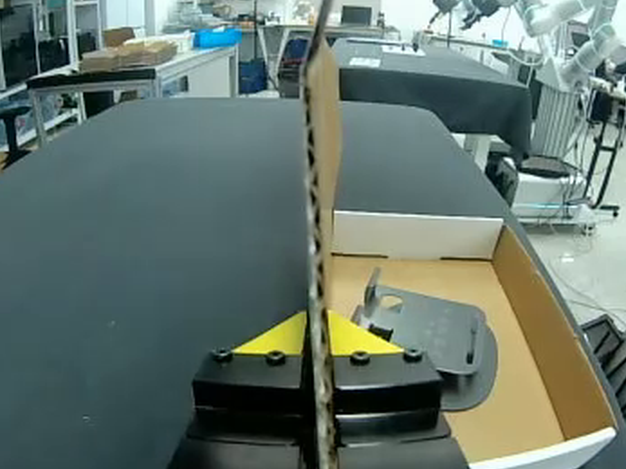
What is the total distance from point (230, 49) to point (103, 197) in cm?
181.1

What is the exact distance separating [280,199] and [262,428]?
1.081 feet

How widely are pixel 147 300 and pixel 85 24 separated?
3.847 meters

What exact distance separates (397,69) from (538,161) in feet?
3.099

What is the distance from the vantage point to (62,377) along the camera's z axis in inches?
7.57

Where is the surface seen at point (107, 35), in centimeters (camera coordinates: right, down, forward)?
(-112.9, -103.8, 162.7)

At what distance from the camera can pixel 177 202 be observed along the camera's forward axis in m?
0.380

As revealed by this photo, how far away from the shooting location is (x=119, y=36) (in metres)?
1.646

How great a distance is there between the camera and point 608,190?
6.883 feet

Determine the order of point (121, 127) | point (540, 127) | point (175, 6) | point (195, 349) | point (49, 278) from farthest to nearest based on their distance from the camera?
point (175, 6)
point (540, 127)
point (121, 127)
point (49, 278)
point (195, 349)

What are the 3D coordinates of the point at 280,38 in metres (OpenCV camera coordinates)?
(-0.375, -2.196, 3.871)

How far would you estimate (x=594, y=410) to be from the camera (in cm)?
14.2

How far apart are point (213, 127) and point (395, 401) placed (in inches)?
23.19

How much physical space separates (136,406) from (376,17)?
4509 mm

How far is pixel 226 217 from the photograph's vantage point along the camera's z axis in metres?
0.361

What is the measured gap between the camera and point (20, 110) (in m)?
1.276

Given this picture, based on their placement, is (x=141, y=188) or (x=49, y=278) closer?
(x=49, y=278)

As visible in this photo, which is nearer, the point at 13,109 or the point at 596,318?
the point at 596,318

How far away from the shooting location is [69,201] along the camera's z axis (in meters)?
0.376

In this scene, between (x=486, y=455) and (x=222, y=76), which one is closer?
(x=486, y=455)

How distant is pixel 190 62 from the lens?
4.881 feet

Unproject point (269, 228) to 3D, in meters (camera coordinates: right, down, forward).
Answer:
(-0.039, -0.005, 0.346)

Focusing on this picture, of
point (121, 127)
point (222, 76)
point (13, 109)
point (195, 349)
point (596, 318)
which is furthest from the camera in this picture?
point (222, 76)
